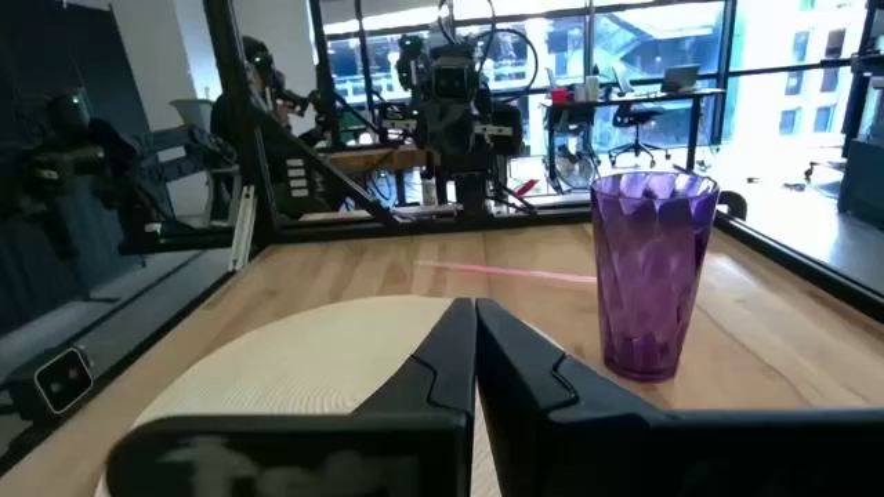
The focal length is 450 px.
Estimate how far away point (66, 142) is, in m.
0.733
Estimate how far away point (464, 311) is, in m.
0.101
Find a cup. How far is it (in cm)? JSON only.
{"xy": [652, 206], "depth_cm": 30.1}
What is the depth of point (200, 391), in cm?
39.9
